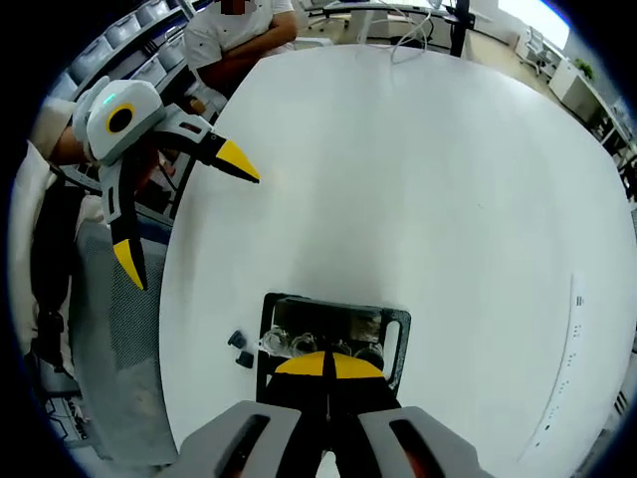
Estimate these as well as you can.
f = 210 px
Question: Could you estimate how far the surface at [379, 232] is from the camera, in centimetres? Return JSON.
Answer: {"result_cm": 19}

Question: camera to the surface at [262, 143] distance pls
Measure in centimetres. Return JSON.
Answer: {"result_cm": 25}

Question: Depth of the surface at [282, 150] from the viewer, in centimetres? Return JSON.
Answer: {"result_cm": 24}

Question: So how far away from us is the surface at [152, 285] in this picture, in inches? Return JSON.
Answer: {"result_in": 9}

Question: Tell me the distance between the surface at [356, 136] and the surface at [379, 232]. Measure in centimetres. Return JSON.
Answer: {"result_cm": 12}

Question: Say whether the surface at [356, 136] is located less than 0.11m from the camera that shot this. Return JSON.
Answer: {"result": false}

